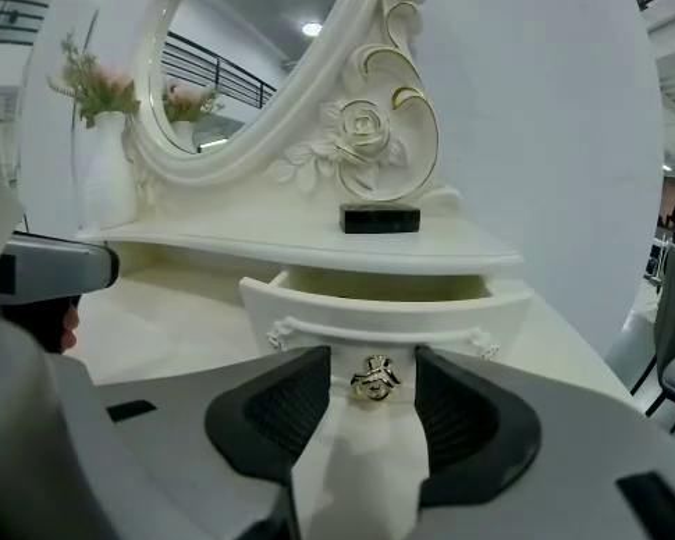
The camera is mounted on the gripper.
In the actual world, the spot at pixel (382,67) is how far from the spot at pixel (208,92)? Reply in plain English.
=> Straight-line distance, the spot at pixel (382,67) to the spot at pixel (208,92): 47.1 cm.
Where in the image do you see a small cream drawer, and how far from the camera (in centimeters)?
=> (382,322), 10.0 cm
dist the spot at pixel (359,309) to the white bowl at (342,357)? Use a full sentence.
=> I can't answer that: there isn't a white bowl in the photo.
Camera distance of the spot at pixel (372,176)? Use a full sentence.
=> The depth of the spot at pixel (372,176) is 21.9 cm.
